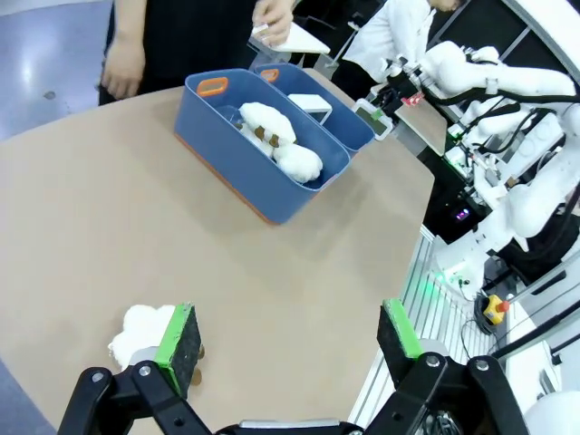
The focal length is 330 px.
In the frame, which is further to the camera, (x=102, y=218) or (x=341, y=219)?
(x=341, y=219)

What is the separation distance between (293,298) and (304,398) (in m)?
0.138

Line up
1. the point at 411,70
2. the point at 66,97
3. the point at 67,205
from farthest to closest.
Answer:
the point at 66,97 → the point at 411,70 → the point at 67,205

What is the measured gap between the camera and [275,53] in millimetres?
1146

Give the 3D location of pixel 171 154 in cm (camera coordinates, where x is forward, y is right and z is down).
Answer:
(48.3, -18.4, -10.6)

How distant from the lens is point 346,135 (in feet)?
2.553

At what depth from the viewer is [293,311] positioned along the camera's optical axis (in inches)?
16.85

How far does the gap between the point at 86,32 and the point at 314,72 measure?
202.7 centimetres

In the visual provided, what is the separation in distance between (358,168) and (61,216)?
65.3 centimetres

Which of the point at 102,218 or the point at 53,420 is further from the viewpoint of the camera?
the point at 102,218

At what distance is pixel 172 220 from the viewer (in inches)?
16.27

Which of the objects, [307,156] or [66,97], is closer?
[307,156]

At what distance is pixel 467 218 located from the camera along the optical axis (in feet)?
8.807

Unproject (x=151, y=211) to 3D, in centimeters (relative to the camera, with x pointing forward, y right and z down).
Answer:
(40.4, -18.0, -1.4)

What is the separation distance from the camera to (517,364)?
32.52 inches

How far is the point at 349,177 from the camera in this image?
0.734 m

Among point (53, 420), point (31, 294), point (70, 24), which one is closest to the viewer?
point (53, 420)

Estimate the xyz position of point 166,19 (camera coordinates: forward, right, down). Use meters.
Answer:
(0.553, -0.254, -0.417)

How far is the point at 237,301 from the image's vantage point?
0.395m

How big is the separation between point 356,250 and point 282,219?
16.6 cm

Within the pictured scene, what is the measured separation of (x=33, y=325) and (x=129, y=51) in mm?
488

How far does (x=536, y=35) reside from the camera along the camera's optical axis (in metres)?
2.816

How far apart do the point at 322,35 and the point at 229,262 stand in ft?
12.188
